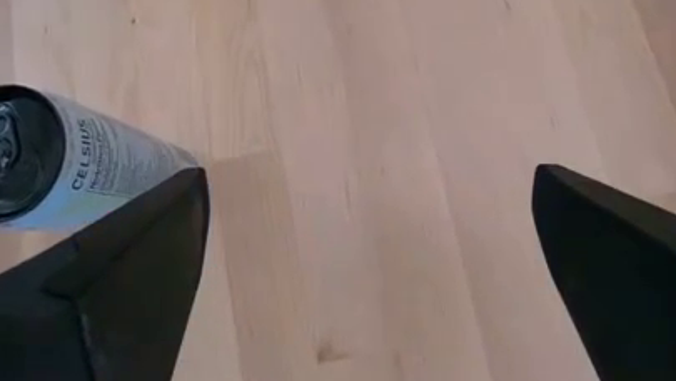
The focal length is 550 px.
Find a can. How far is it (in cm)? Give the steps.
Position in the image: (44, 162)
Edge pixels: (55, 230), (76, 103)
Size in pixels = √((76 - 55)² + (230 - 103)²) = 129 px
Actual size ≈ 5.1 cm
Depth = focal length · actual size / size in pixels = 550 · 5.1 / 129 = 21.7 cm
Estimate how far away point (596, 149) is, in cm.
31.8
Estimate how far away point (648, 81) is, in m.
0.32
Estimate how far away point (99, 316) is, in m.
0.06
